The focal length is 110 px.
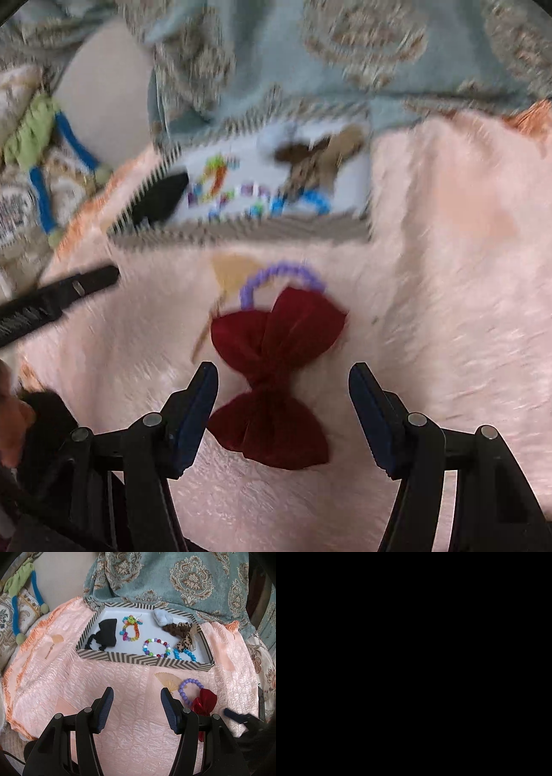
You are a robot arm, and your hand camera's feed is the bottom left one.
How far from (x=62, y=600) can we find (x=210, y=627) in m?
0.78

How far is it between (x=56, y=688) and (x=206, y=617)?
55.1 centimetres

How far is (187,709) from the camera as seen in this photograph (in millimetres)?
74

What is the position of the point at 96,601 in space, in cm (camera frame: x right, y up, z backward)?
(-16.8, 26.2, -36.0)

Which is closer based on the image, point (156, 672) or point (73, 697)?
point (73, 697)

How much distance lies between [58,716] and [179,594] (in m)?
0.50

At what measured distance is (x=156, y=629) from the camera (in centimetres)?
30.4

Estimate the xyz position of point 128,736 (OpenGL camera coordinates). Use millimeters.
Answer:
(-14, -121, -149)

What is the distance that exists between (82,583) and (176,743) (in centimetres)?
69.6

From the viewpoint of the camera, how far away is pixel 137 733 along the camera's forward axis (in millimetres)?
153

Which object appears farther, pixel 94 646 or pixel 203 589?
pixel 203 589

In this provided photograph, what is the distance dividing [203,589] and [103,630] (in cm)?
45.0

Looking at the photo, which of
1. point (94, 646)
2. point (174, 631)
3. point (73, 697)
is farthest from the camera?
point (174, 631)

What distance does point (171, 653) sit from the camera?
0.25 m

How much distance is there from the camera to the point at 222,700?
182 mm

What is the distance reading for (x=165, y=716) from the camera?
172 mm

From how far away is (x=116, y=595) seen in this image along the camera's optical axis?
1.258 feet

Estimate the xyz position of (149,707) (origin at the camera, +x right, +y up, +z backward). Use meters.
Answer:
(0.023, -0.077, -0.182)

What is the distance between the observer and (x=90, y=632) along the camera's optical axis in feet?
0.87

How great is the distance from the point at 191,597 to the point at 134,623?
0.30 metres

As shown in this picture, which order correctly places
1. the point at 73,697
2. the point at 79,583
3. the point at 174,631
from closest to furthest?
the point at 73,697 → the point at 174,631 → the point at 79,583

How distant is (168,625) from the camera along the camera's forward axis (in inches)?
11.35

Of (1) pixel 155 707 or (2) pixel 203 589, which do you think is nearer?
(1) pixel 155 707
